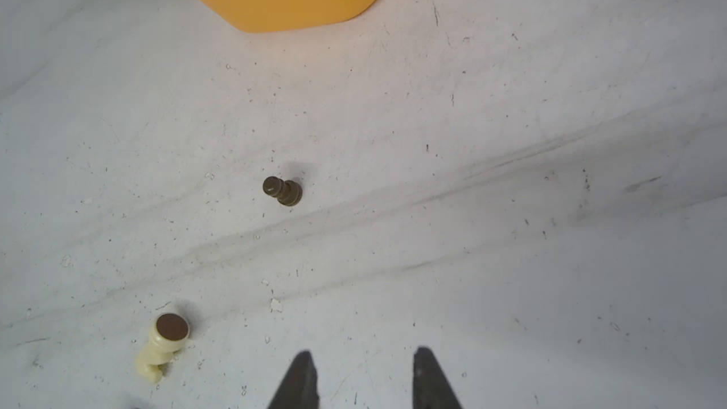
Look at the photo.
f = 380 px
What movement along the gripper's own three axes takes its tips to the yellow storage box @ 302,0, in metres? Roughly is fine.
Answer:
left: 0.04m, then up: 0.06m, then forward: 0.20m
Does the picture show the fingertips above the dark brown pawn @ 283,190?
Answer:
no
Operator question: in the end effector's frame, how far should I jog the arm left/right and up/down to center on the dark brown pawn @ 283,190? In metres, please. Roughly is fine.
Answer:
left: 0.05m, then down: 0.04m
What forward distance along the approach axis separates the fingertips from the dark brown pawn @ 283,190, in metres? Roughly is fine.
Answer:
0.14m
